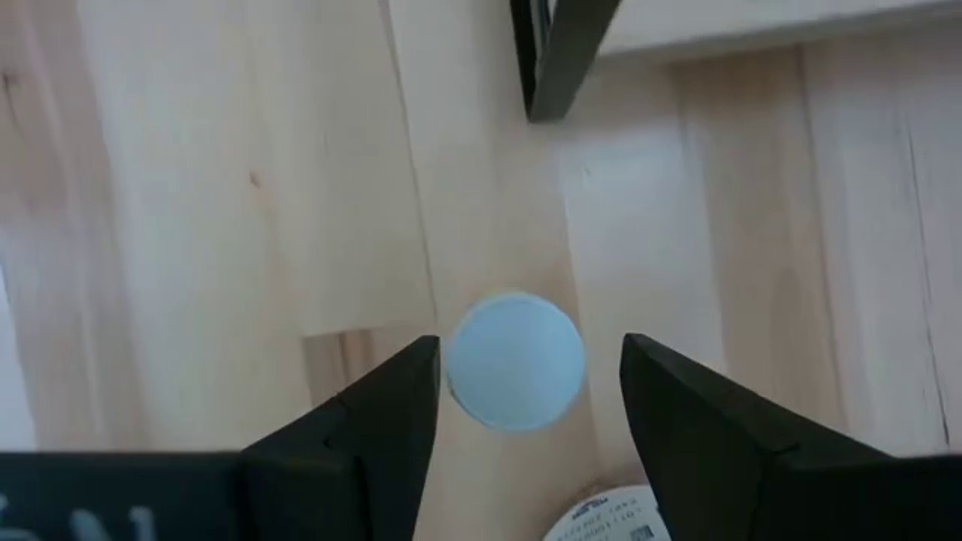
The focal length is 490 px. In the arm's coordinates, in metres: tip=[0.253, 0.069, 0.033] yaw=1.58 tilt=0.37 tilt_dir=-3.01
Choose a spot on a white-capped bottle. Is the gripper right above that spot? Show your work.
White-capped bottle: at (514, 361)
Going straight down, the gripper lands at: (535, 355)
Error right in the picture ≈ -0.005 m
Error up in the picture ≈ 0.001 m
Picture right, in the arm's axes = (cos(yaw), sin(yaw)) = (cos(1.58), sin(1.58)) = (-0.009, 1.000)
Picture up, in the arm's axes = (-sin(yaw), cos(yaw)) = (-1.000, -0.009)
Move = error right · picture right + error up · picture up = -0.005 · (-0.009, 1.000) + 0.001 · (-1.000, -0.009) = (-0.001, -0.005) m
New position = tip + move = (0.253, 0.069) + (-0.001, -0.005) = (0.252, 0.064) m
Distance to move = √((-0.001)² + (-0.005)²) = 0.005 m
Lined up (within 0.02 m)? 0.005 < 0.02, so yes
